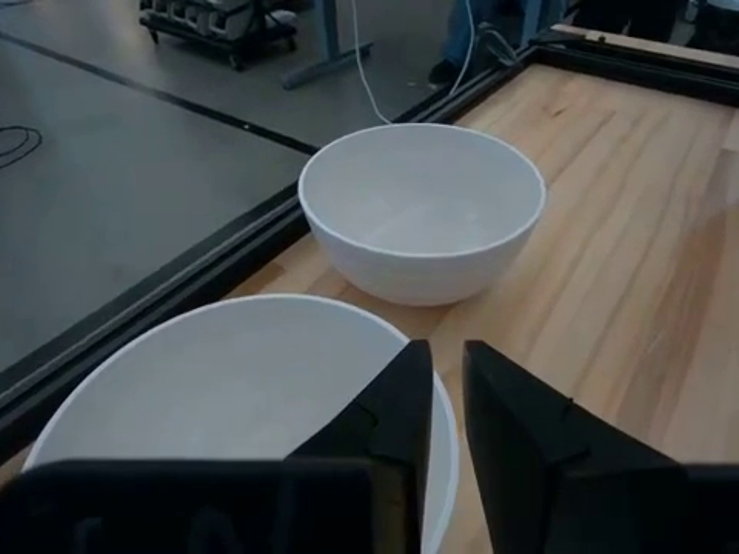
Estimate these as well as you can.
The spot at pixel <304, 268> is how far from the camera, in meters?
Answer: 0.367 m
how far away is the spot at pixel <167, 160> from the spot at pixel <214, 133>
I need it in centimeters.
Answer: 33.1 cm
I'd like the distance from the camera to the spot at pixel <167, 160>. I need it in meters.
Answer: 2.421 m
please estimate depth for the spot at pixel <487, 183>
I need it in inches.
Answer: 13.6 in
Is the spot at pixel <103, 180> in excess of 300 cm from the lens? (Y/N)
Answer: N
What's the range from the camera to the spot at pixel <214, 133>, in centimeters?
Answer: 263.9 cm
